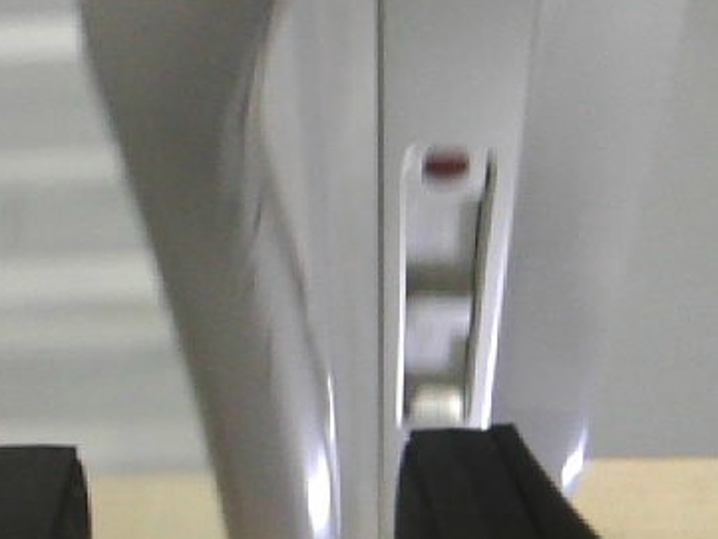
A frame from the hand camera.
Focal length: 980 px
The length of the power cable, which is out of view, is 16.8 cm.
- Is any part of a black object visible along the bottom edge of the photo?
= Yes, it is.
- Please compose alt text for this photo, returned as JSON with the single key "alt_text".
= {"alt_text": "Blurry close-up of glossy grey surfaces with a narrow upright recess, with black gripper fingers at the lower edge."}
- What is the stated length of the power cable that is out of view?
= 16.8 cm
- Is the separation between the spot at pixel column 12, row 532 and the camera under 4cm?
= No
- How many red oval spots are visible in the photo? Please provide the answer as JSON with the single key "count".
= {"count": 1}
